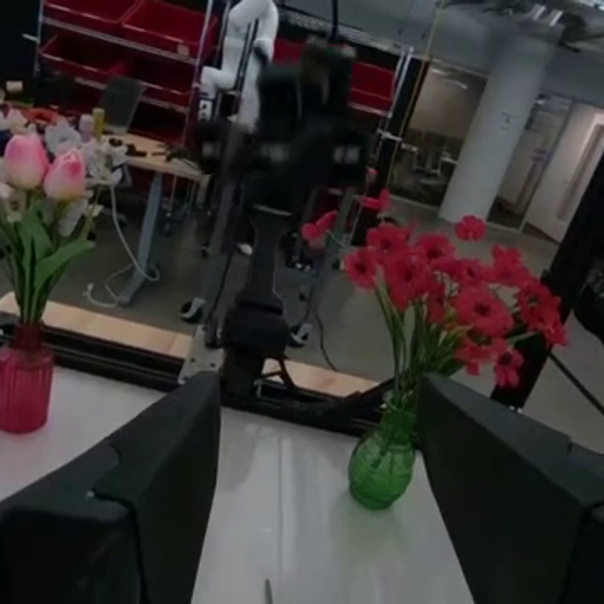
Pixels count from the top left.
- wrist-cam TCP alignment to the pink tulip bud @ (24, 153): left by 21.8 cm, then up by 2.2 cm
